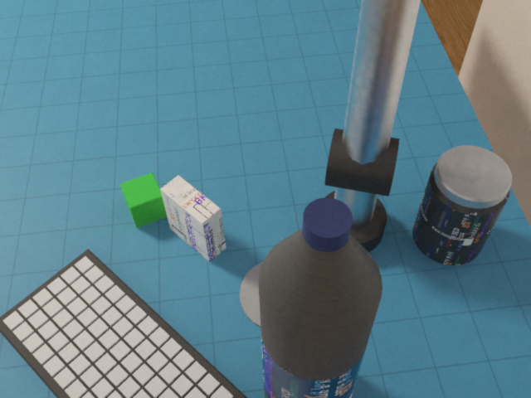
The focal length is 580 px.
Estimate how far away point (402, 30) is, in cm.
48.0
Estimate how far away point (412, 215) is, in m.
0.73
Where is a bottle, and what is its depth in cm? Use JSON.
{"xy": [317, 306], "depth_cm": 37.6}
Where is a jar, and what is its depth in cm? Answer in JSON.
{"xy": [461, 204], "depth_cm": 59.6}
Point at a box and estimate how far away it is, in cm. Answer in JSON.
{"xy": [194, 218], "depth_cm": 63.7}
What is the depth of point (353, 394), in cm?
59.6
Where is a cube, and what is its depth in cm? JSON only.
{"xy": [143, 199], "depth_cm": 70.0}
